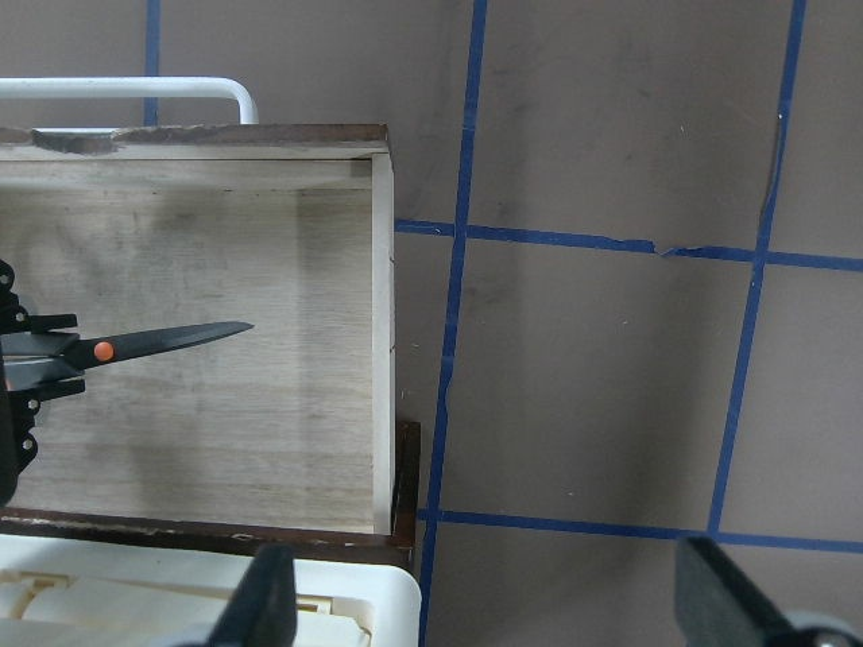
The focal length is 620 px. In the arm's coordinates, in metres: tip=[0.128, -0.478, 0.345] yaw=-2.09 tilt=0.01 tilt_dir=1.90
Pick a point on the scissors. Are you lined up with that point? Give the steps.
Scissors: pixel (43, 360)
Spot straight below the gripper: (455, 351)
Error right in the picture ≈ -0.212 m
Error up in the picture ≈ 0.026 m
Picture right, in the arm's axes = (cos(yaw), sin(yaw)) = (cos(-2.09), sin(-2.09)) = (-0.496, -0.868)
Picture up, in the arm's axes = (-sin(yaw), cos(yaw)) = (0.868, -0.496)
Move = error right × picture right + error up × picture up = -0.212 × (-0.496, -0.868) + 0.026 × (0.868, -0.496) = (0.128, 0.171) m
Goal = tip + move = (0.128, -0.478) + (0.128, 0.171) = (0.256, -0.307) m
Distance to move = √(0.128² + 0.171²) = 0.214 m
Lined up (within 0.02 m)? 0.214 ≥ 0.02, so no
